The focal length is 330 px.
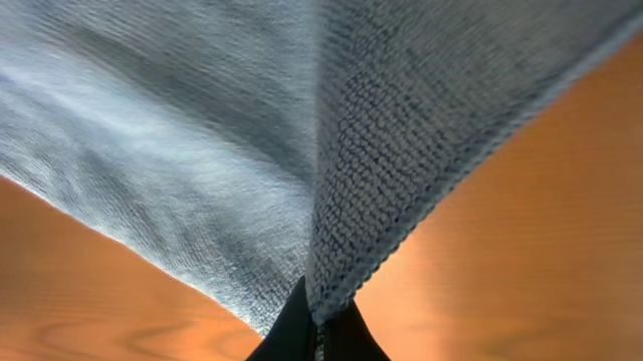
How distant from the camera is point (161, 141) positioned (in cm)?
17.6

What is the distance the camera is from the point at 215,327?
27.7 centimetres

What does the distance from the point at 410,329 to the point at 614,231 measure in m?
0.139

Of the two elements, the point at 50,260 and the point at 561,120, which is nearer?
the point at 561,120

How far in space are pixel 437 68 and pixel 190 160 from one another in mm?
134

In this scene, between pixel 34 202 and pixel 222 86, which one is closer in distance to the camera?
pixel 222 86

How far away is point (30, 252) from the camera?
257 mm

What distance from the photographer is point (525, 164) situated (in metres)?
0.154

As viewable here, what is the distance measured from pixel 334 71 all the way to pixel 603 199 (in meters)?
0.145

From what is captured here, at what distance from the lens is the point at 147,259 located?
22.4 centimetres

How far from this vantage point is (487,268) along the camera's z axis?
19.4 centimetres

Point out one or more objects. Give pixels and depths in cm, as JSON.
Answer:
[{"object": "fabric", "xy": [251, 130], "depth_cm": 16.4}]

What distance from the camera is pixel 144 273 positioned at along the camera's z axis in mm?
249

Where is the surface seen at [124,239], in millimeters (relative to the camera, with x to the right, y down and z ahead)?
(-130, 40, 217)

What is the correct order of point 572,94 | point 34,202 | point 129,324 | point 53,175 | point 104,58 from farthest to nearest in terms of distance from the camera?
1. point 129,324
2. point 34,202
3. point 53,175
4. point 104,58
5. point 572,94

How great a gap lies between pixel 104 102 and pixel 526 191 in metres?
0.218

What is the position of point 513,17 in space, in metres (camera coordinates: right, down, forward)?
(0.075, -0.062, 0.124)

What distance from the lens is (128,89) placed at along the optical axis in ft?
0.525
